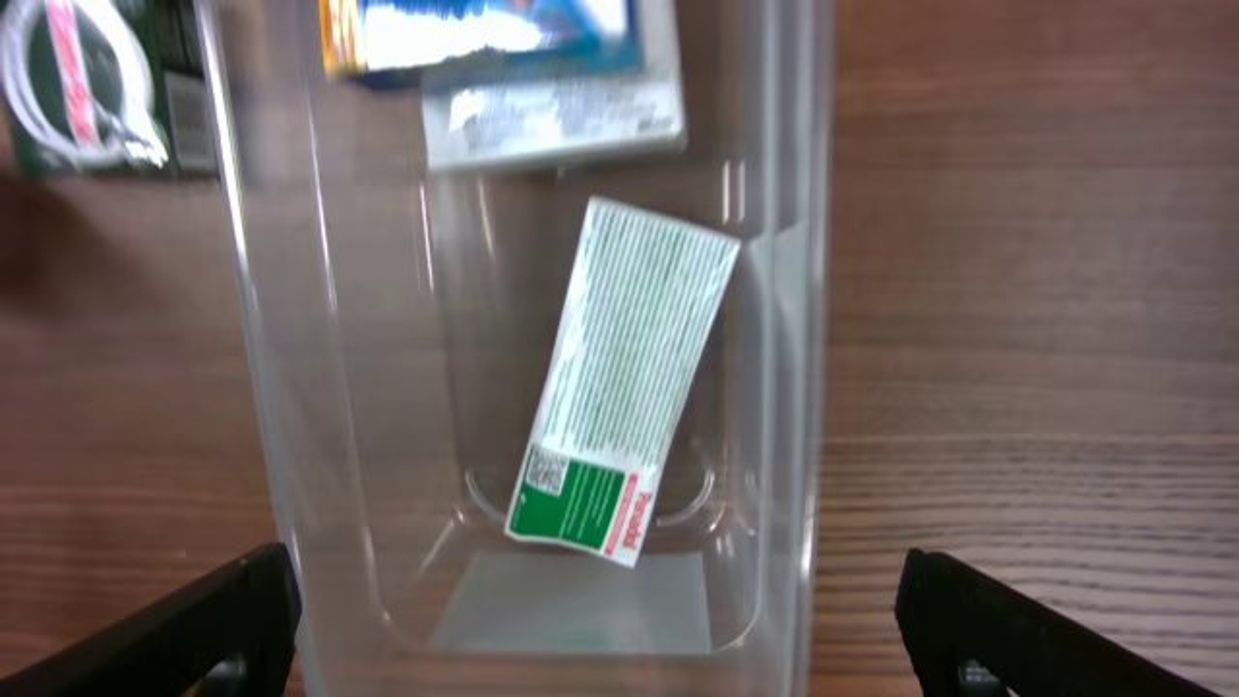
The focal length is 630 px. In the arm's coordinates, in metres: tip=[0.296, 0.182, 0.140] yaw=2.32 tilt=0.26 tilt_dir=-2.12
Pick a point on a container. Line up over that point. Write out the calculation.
Container: pixel (407, 264)
Spot straight below the gripper: (639, 390)
Offset right in the picture ≈ -0.092 m
Offset up in the picture ≈ 0.039 m
Picture right, in the arm's axes = (cos(yaw), sin(yaw)) = (cos(2.32), sin(2.32)) = (-0.681, 0.732)
Picture up, in the arm's axes = (-sin(yaw), cos(yaw)) = (-0.732, -0.681)
Move = offset right × picture right + offset up × picture up = -0.092 × (-0.681, 0.732) + 0.039 × (-0.732, -0.681) = (0.034, -0.094) m
Target = tip + move = (0.296, 0.182) + (0.034, -0.094) = (0.330, 0.088) m
Distance to move = √(0.034² + (-0.094)²) = 0.100 m
Lined up already (within 0.02 m)? 0.100 ≥ 0.02, so no
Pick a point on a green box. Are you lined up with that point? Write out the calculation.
Green box: pixel (101, 59)
Spot straight below the gripper: (639, 390)
Offset right in the picture ≈ -0.184 m
Offset up in the picture ≈ 0.108 m
Picture right, in the arm's axes = (cos(yaw), sin(yaw)) = (cos(2.32), sin(2.32)) = (-0.681, 0.732)
Picture up, in the arm's axes = (-sin(yaw), cos(yaw)) = (-0.732, -0.681)
Move = offset right × picture right + offset up × picture up = -0.184 × (-0.681, 0.732) + 0.108 × (-0.732, -0.681) = (0.046, -0.208) m
Target = tip + move = (0.296, 0.182) + (0.046, -0.208) = (0.342, -0.026) m
Distance to move = √(0.046² + (-0.208)²) = 0.213 m
Lined up (within 0.02 m)? 0.213 ≥ 0.02, so no
